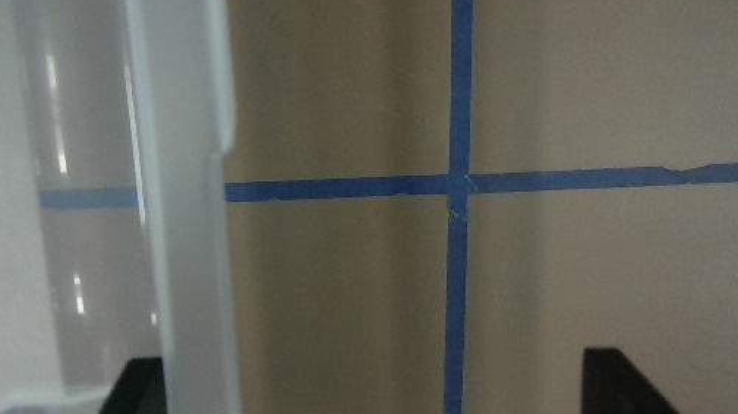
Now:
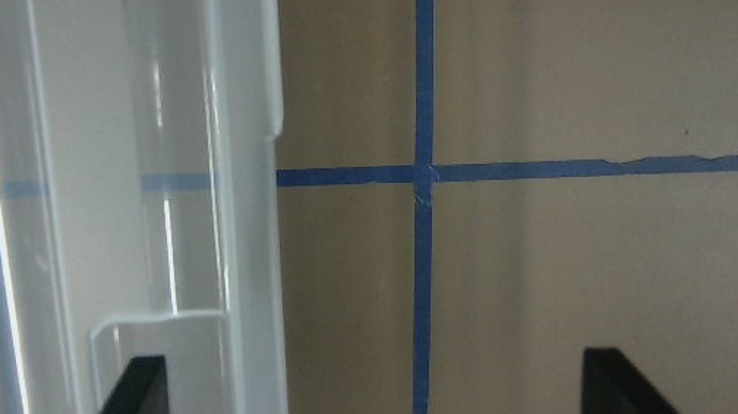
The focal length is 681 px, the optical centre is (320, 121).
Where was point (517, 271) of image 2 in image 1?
[563, 293]
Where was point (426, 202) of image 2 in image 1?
[461, 216]
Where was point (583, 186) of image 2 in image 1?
[639, 197]
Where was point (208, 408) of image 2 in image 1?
out of view
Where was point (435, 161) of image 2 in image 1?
[472, 170]
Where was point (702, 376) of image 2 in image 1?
out of view
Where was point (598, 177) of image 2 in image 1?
[656, 187]
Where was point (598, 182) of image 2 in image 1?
[656, 192]
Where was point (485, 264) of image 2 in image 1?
[527, 285]
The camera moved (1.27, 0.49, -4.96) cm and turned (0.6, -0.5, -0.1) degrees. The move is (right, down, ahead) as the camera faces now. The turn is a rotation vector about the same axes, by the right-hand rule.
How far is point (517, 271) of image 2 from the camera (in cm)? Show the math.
In image 1: (563, 293)
Lens distortion: small
Corrected for the turn = (563, 293) rotated by (-0.6, 0.5, 0.1) degrees = (570, 302)
Disparity in x = 570 − 517 = 53 px
Pixels from centre = 570 − 320 = 250 px
Depth = (focal length × move right − pixels from centre × move ahead) / disparity = (681 × 1.27 − 250 × (-4.96)) / 53 = (864.87 − (-1240)) / 53 = 2104.87 / 53 = 39.7 cm
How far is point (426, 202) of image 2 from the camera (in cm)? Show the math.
In image 1: (461, 216)
Lens distortion: small
Corrected for the turn = (461, 216) rotated by (-0.6, 0.5, 0.1) degrees = (467, 224)
Disparity in x = 467 − 426 = 41 px
Pixels from centre = 467 − 320 = 147 px
Depth = (focal length × move right − pixels from centre × move ahead) / disparity = (681 × 1.27 − 147 × (-4.96)) / 41 = (864.87 − (-729.12)) / 41 = 1593.99 / 41 = 38.9 cm
